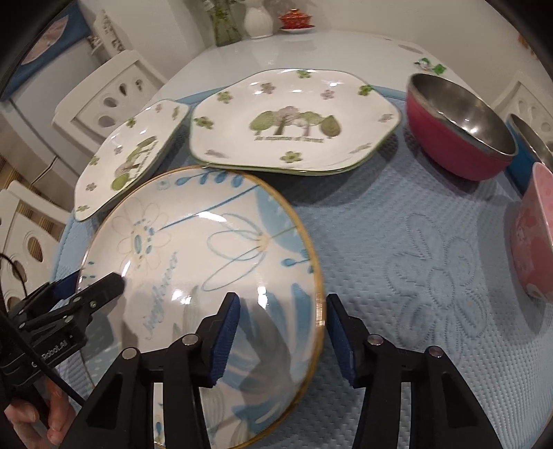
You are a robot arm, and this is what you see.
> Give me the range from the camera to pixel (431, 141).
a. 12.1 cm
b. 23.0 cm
a
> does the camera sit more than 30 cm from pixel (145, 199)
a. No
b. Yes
a
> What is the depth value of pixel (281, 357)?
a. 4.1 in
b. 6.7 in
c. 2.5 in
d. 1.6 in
a
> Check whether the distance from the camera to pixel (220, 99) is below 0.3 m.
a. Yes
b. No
a
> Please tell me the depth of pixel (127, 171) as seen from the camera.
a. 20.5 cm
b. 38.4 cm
a
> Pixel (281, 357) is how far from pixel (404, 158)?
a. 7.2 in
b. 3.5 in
a
